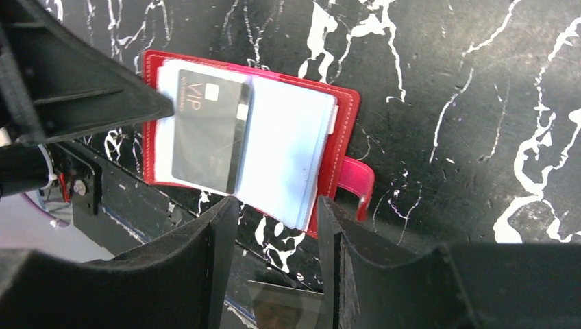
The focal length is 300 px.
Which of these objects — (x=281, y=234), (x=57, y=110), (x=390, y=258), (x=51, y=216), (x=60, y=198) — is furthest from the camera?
(x=51, y=216)

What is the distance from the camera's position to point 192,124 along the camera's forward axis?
216 mm

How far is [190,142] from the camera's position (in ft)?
0.724

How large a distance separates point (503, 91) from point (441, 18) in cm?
5.0

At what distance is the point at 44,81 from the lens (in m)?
0.169

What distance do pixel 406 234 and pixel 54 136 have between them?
0.727 feet

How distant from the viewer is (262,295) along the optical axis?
0.835 ft

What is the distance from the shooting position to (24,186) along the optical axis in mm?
346

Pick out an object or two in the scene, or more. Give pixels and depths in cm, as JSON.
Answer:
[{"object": "card holder", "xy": [342, 137], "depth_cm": 18.7}, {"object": "dark glossy credit card", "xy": [284, 305], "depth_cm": 24.8}]

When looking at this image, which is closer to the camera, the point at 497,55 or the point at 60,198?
the point at 497,55

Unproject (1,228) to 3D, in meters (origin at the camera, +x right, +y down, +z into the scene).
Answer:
(-0.533, 0.112, 0.541)

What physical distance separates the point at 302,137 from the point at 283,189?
0.040 meters

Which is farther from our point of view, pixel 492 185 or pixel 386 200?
pixel 386 200

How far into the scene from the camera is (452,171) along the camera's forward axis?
169 millimetres

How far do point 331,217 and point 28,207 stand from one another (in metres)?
0.555

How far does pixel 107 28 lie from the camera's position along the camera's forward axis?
27.9cm

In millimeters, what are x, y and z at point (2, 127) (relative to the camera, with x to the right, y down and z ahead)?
(-147, -21, 150)

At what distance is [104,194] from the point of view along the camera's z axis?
0.354 meters
